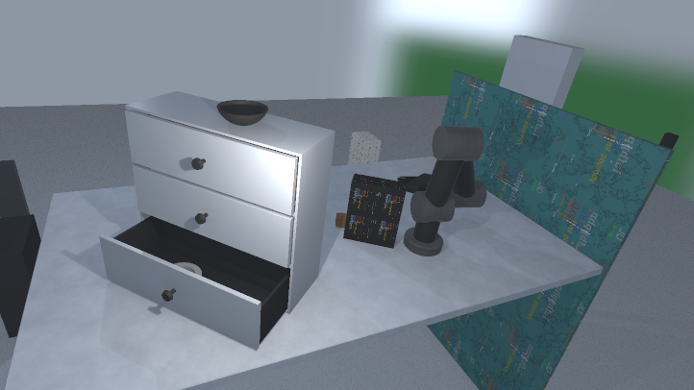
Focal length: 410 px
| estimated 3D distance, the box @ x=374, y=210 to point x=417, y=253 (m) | 0.20 |
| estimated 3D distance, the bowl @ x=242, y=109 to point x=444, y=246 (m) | 0.80 |
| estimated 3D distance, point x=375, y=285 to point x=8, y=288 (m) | 1.71 |
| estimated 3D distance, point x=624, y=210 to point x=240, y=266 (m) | 1.17 |
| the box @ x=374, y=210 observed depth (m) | 1.29 |
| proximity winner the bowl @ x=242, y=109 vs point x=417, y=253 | bowl @ x=242, y=109 |
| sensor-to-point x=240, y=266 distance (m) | 1.09 |
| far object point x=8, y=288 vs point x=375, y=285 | point x=8, y=288 |
